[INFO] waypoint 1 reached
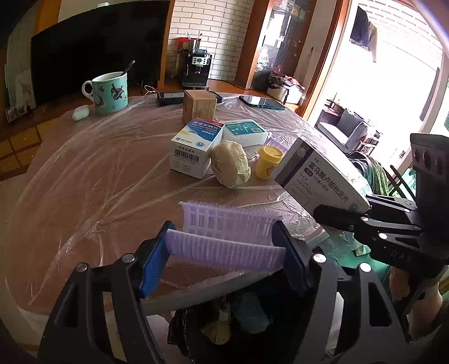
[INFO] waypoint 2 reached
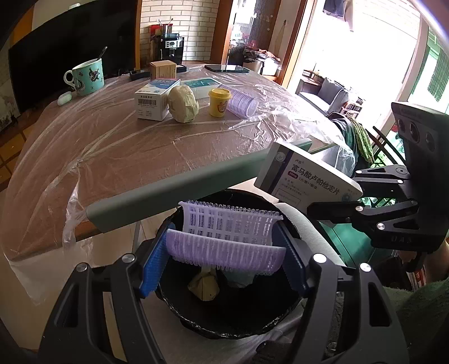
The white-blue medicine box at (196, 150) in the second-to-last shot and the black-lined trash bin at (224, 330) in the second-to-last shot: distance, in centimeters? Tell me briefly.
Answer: I'd say 37.7 cm.
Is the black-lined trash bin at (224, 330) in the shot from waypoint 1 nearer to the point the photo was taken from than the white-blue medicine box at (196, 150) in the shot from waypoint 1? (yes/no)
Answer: no
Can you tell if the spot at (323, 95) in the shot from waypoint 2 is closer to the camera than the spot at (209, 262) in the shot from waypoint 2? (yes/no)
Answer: no
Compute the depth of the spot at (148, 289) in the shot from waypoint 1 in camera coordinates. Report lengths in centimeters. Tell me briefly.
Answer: Approximately 6.3 cm.
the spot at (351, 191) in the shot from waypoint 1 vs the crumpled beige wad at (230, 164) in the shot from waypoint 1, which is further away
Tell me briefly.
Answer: The crumpled beige wad at (230, 164) in the shot from waypoint 1.
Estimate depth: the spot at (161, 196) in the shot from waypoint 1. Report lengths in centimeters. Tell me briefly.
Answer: Estimated at 18.8 cm.
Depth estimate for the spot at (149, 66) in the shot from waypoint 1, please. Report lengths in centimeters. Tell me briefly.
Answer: The depth is 105.3 cm.
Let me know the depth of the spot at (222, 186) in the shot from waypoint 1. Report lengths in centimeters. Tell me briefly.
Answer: That's 21.8 cm.
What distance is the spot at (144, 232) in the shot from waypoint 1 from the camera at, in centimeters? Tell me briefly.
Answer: 15.4 cm, roughly.
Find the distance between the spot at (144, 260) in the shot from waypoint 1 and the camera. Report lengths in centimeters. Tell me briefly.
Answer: Its depth is about 7.2 cm.
